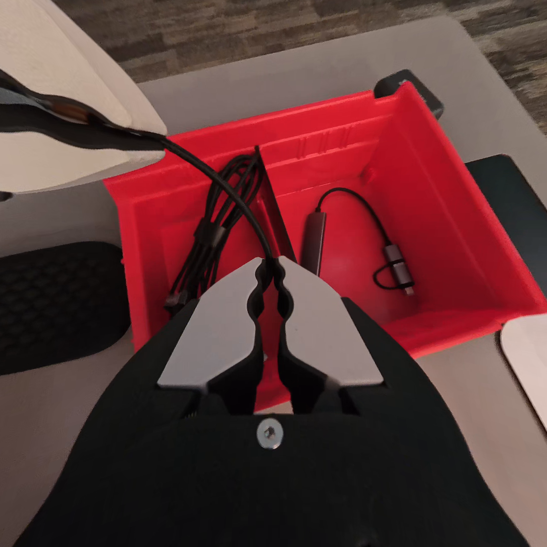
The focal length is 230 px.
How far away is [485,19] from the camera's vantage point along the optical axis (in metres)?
1.466

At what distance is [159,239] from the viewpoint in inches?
10.24

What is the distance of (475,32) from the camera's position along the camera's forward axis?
4.701 feet

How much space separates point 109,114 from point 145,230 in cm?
16.9

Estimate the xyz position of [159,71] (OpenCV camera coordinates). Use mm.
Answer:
(-673, -1197, 1361)

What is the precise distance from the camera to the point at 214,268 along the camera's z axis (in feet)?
0.789

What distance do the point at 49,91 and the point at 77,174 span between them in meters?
0.026

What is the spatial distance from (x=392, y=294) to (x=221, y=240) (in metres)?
0.192

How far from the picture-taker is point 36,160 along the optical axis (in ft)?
0.255

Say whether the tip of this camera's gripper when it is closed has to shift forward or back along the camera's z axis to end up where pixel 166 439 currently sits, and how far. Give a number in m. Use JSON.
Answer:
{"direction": "back", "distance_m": 0.096}

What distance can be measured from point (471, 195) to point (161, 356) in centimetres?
22.5

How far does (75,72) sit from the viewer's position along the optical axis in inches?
2.74

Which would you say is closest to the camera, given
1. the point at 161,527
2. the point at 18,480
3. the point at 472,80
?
the point at 161,527

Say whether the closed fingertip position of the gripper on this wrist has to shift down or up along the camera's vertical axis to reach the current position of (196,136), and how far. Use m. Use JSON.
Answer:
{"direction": "up", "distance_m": 0.106}

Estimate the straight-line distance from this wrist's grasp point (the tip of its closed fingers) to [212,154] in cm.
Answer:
13.1

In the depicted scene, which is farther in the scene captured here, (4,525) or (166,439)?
(4,525)

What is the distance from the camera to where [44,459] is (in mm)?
216

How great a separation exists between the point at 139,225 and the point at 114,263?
0.215 ft

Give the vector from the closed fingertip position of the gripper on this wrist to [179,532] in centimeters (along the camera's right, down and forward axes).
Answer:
(-1.4, 4.9, -10.7)

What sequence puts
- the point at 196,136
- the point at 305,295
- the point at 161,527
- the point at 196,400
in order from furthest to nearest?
the point at 196,136 → the point at 305,295 → the point at 196,400 → the point at 161,527

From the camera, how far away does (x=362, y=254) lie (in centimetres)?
26.6

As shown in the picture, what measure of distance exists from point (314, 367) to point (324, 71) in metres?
0.439

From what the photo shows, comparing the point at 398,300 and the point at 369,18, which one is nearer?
the point at 398,300

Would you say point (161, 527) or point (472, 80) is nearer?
point (161, 527)

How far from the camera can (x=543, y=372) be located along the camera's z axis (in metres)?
0.228

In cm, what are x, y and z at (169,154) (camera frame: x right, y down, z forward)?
(-8.7, -10.0, 19.3)

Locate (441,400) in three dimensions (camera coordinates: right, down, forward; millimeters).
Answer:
(44, 34, 60)
